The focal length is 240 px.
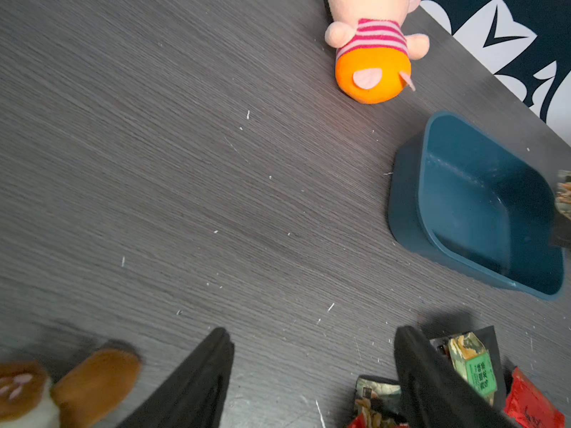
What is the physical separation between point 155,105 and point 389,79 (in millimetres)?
239

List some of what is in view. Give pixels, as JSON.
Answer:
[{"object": "brown-and-white plush", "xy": [8, 392]}]

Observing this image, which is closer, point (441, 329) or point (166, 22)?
point (166, 22)

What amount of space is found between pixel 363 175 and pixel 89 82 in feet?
0.915

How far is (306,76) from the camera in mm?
291

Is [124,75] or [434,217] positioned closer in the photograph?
[124,75]

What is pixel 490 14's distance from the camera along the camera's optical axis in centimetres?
38.4

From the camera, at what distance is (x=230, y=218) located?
0.230 meters

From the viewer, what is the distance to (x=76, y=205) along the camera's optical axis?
0.649 feet

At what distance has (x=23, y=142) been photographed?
196 mm

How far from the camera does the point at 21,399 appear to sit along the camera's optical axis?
14.7 centimetres

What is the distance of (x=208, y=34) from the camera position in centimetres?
26.4

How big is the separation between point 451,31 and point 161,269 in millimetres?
599

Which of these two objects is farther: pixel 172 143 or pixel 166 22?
pixel 166 22

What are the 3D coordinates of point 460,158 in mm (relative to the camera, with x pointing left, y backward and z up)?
(-249, -316, 74)

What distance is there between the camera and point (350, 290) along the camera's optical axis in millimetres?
250

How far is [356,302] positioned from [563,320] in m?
0.394

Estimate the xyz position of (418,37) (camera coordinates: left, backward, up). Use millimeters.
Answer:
(-159, -267, 197)
